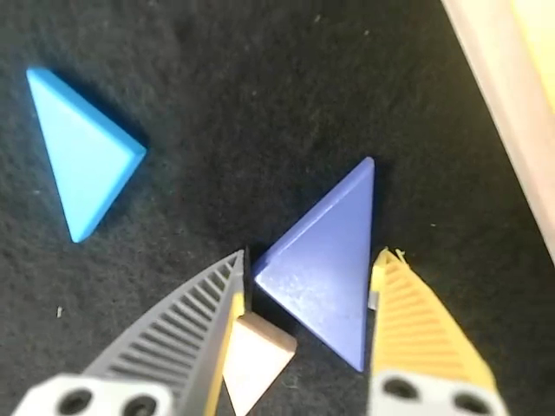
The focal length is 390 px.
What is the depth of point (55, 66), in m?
0.103
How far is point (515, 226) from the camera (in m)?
0.107
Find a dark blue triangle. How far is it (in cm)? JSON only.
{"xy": [325, 269], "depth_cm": 10.6}
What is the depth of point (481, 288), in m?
0.114
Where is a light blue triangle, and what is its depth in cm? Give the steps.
Pixel: (88, 156)
Edges: (49, 156), (130, 134)
Size in the image = √((130 − 49)² + (156 − 134)²) = 84 px
Physical size ≈ 2.1 cm
Distance from the camera = focal length × physical size ÷ size in the image = 390 × 2.1 ÷ 84 = 9.8 cm
